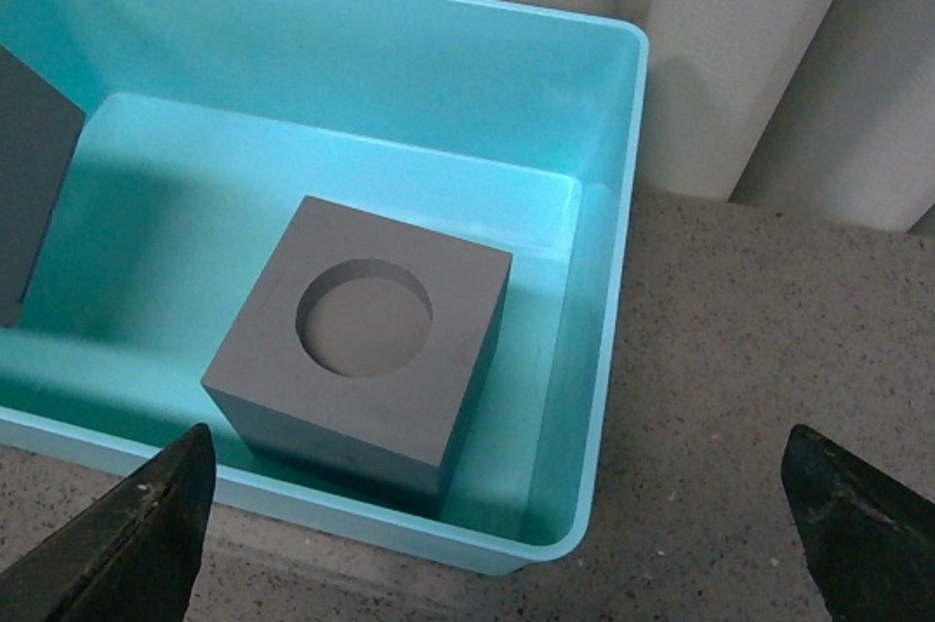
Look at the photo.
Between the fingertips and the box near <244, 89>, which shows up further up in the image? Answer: the box near <244, 89>
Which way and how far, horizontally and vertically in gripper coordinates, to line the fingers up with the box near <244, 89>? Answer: left: 4.6 in, down: 1.2 in
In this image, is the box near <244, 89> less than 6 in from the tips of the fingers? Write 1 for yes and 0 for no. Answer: 0
